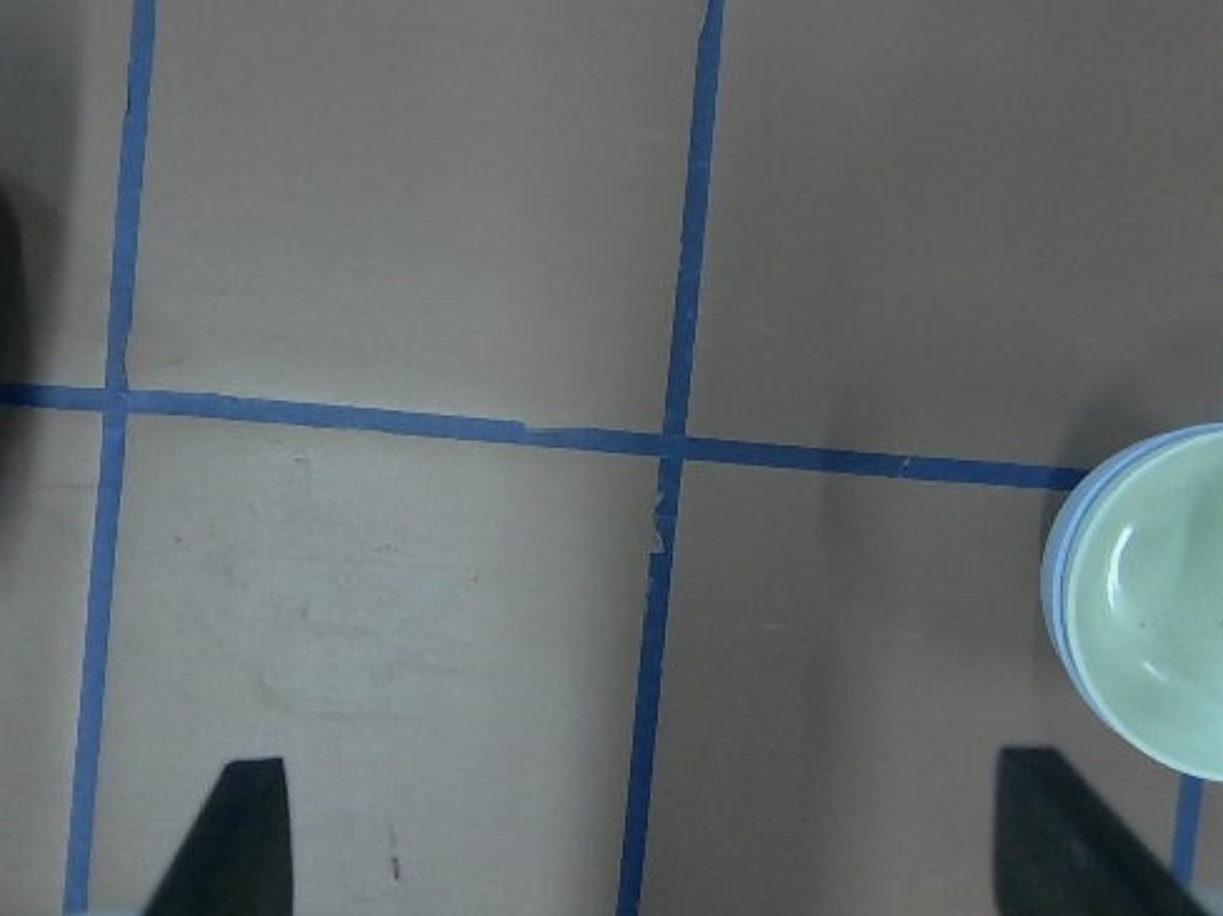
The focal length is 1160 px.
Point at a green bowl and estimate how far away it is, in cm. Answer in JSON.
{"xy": [1201, 571], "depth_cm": 49.0}
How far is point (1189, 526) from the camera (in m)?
0.489
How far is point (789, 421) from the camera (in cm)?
49.4
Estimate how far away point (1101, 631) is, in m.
0.485
